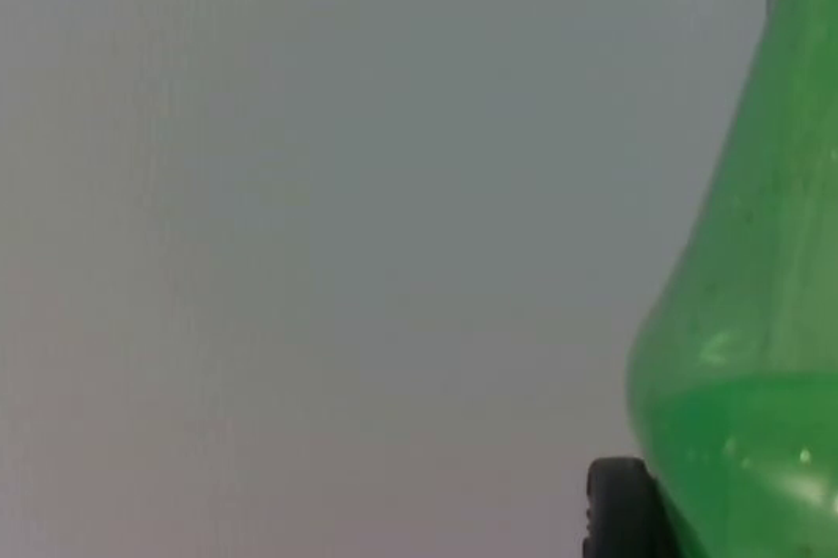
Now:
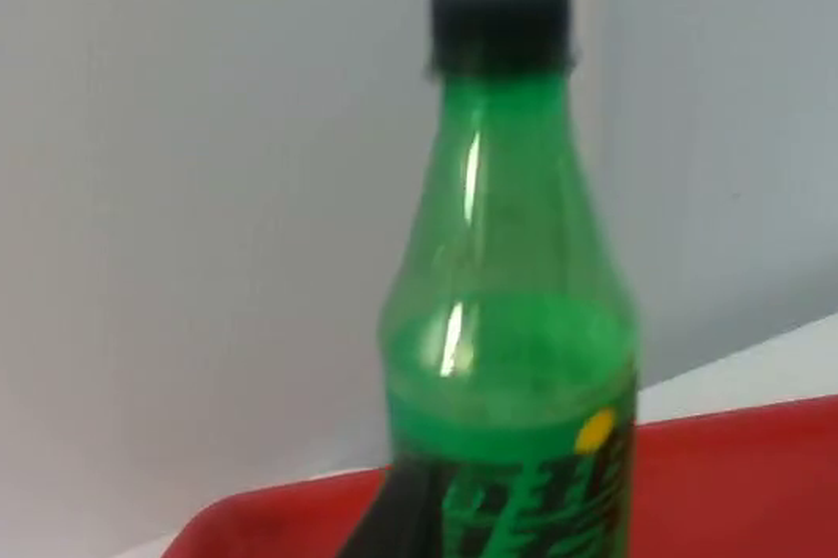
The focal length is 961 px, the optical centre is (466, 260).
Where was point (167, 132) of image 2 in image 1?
[190, 216]
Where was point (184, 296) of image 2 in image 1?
[201, 480]
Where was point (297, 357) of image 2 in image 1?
out of view
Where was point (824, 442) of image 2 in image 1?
out of view
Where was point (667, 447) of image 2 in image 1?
out of view
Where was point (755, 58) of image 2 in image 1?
out of view
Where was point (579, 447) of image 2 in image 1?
out of view
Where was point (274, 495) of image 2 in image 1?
out of view
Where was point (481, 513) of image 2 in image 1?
out of view
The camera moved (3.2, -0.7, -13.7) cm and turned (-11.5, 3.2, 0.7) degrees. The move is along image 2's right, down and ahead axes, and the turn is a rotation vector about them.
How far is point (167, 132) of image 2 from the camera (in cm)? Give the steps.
Match in image 1: (190, 216)
Lens distortion: small
Corrected for the turn = (190, 216) rotated by (11.5, -3.2, -0.7) degrees = (120, 19)
Shift in y = 19 - 132 = -113 px
Pixels from centre = 19 - 260 = -241 px
Depth = (focal length * move down - pixels from centre * move ahead) / shift = (961 * (-0.7) - (-241) * (-13.7)) / (-113) = (-672.7 - 3301.7) / (-113) = -3974.4 / (-113) = 35.2 cm
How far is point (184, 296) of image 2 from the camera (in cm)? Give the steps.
Match in image 1: (201, 480)
Lens distortion: small
Corrected for the turn = (201, 480) rotated by (11.5, -3.2, -0.7) degrees = (151, 289)
Shift in x = 151 - 184 = -33 px
Pixels from centre = 151 - 466 = -315 px
Depth = (focal length * move right - pixels from centre * move ahead) / shift = (961 * 3.2 - (-315) * (-13.7)) / (-33) = (3075.2 - 4315.5) / (-33) = -1240.3 / (-33) = 37.6 cm
